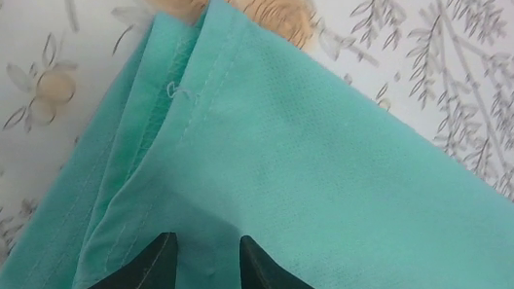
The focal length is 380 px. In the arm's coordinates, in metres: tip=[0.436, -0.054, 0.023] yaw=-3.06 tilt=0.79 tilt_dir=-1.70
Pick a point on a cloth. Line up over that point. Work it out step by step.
Cloth: pixel (223, 137)
Where the gripper would land: (202, 240)
Error right in the picture ≈ 0.007 m
Error up in the picture ≈ 0.041 m
Picture right, in the arm's axes = (cos(yaw), sin(yaw)) = (cos(-3.06), sin(-3.06)) = (-0.997, -0.082)
Picture up, in the arm's axes = (-sin(yaw), cos(yaw)) = (0.082, -0.997)
Move = error right × picture right + error up × picture up = 0.007 × (-0.997, -0.082) + 0.041 × (0.082, -0.997) = (-0.004, -0.041) m
New position = tip + move = (0.436, -0.054) + (-0.004, -0.041) = (0.432, -0.095) m
Distance to move = √((-0.004)² + (-0.041)²) = 0.041 m
Already lined up (within 0.02 m)? 0.041 ≥ 0.02, so no
